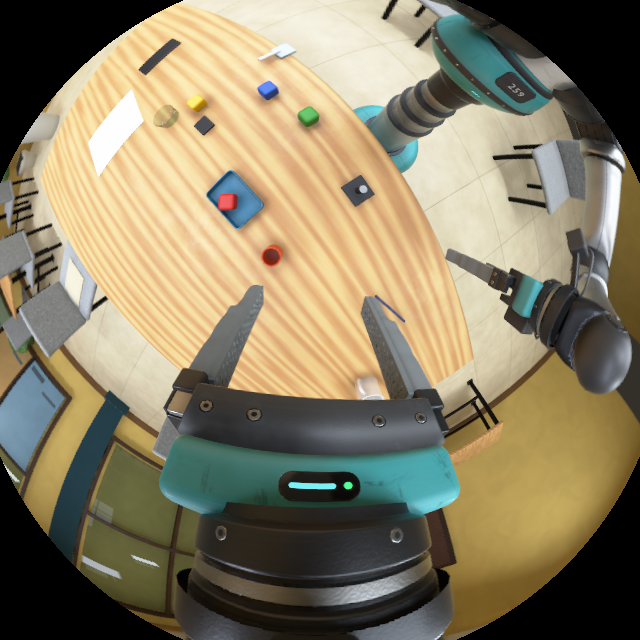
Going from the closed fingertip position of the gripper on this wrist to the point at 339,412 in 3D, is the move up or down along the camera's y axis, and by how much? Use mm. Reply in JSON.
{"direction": "down", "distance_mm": 44}

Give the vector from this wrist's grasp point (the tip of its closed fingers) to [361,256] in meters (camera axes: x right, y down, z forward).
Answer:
(0.112, -0.147, 0.349)

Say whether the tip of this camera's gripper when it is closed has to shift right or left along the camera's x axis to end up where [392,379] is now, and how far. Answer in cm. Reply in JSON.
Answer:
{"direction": "right", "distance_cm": 4.1}

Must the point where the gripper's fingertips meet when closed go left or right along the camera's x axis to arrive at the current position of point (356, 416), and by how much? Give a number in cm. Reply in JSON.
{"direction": "right", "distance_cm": 1.6}

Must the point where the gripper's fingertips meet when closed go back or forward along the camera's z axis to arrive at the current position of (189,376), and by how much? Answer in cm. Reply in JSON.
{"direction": "back", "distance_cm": 9.8}

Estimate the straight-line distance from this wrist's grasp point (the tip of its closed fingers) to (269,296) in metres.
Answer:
0.417

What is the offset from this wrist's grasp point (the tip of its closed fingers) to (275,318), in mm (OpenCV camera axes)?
(-123, 12, 428)

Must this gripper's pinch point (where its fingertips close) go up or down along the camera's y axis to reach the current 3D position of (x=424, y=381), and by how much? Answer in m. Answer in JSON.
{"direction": "down", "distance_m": 0.045}

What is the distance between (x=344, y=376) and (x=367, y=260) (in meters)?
0.416

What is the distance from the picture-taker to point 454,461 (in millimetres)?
1707

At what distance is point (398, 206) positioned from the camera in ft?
1.477

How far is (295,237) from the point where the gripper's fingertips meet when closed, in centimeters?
37.1

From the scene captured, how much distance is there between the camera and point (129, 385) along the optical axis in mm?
1808

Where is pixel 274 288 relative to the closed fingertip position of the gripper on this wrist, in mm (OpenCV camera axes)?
(-117, -68, 382)

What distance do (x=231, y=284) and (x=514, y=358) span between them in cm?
326.1

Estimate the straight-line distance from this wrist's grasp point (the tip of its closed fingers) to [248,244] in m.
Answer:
0.401

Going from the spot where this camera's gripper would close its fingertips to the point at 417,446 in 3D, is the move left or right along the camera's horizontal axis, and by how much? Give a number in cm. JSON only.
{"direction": "right", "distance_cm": 3.4}

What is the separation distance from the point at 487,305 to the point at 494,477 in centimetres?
249.2

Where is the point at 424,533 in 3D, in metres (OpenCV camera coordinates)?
(0.023, 0.046, 0.024)

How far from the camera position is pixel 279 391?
2.483ft
